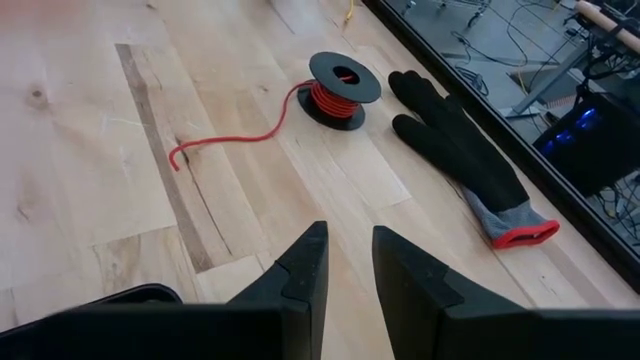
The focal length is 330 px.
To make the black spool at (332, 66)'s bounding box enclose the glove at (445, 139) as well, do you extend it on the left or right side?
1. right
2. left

1.

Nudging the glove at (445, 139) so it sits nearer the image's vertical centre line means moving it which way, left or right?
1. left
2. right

1.

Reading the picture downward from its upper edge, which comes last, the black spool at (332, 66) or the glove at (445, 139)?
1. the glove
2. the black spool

1.

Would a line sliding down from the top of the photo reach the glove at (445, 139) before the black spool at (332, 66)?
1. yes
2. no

2.

